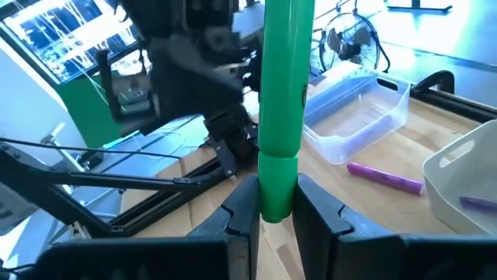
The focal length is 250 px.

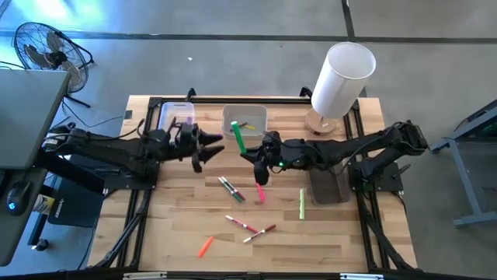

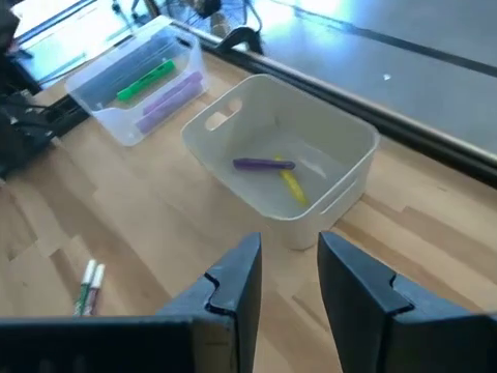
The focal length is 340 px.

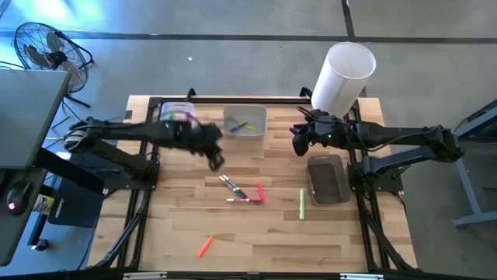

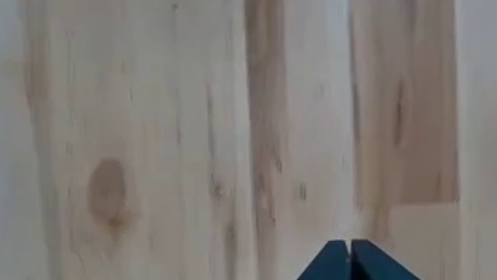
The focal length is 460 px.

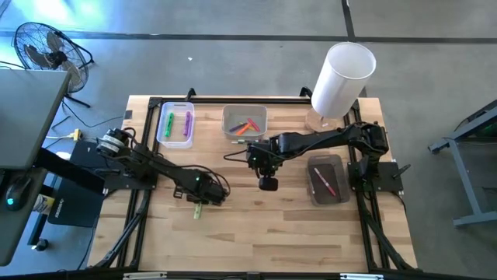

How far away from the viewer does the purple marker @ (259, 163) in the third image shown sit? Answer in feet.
1.4
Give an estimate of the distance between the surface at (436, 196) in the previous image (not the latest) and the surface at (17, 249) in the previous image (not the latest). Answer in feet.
0.6
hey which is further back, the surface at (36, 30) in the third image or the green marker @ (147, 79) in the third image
surface at (36, 30) in the third image
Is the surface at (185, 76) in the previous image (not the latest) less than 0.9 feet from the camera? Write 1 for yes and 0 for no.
1
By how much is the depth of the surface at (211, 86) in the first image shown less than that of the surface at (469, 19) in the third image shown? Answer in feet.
5.7
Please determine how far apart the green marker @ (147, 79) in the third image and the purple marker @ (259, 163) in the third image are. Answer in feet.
1.0
